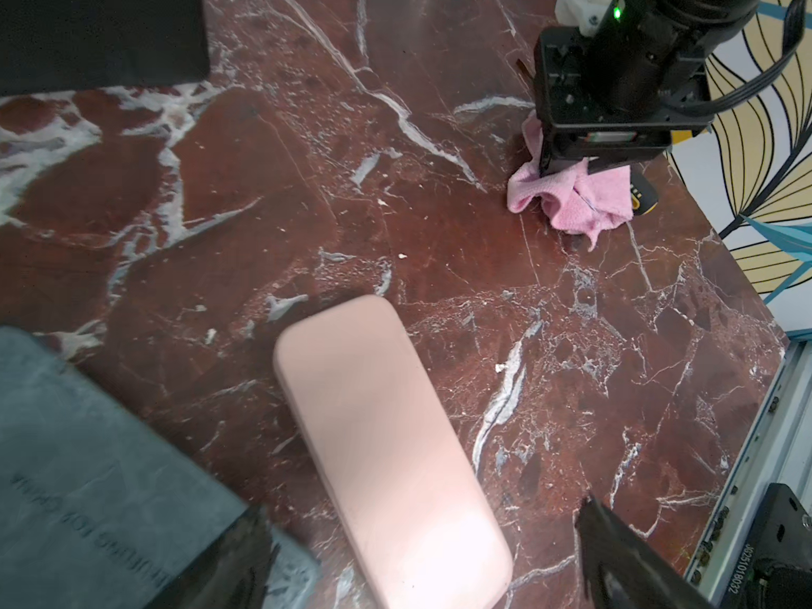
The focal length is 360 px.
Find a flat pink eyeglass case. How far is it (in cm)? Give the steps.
Position in the image: (385, 438)
Edge pixels: (331, 501), (459, 442)
Size in pixels = sqrt((459 - 331)^2 + (501 - 442)^2) = 141 px
True size ≈ 7.1 cm
Depth = focal length * true size / size in pixels = 360 * 7.1 / 141 = 18.1 cm
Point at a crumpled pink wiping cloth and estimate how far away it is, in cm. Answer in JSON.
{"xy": [577, 205], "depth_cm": 29.5}
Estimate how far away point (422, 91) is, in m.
0.301
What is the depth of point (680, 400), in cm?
31.6
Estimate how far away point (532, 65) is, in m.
0.372
